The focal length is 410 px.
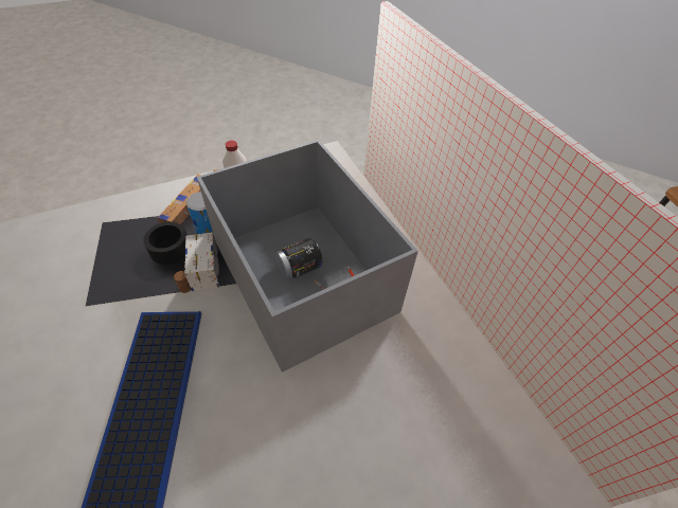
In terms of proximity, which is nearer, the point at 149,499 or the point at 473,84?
the point at 149,499

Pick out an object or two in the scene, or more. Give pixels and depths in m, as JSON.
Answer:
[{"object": "keyboard", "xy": [145, 415], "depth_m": 0.768}, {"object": "jar", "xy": [299, 258], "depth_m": 0.949}, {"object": "box", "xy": [201, 261], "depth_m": 0.935}]

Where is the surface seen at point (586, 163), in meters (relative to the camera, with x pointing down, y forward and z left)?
(-0.152, 0.693, -0.416)

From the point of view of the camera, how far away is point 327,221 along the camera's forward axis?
3.684ft

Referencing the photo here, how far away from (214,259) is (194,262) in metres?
0.047

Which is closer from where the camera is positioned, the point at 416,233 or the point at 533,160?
the point at 533,160

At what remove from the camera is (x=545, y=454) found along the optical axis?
76.4 centimetres

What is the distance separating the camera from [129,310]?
0.929m

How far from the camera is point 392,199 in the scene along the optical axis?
4.579 feet

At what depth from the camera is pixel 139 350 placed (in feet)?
2.788

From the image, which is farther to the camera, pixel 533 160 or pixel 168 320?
pixel 168 320

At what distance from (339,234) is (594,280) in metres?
0.583

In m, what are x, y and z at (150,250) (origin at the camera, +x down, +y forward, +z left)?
(-0.009, 0.980, 0.447)

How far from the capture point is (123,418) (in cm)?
76.3

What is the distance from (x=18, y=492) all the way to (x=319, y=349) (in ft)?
1.854

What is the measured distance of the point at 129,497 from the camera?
26.89 inches

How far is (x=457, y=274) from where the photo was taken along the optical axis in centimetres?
116.7

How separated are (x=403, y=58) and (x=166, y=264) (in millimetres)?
805
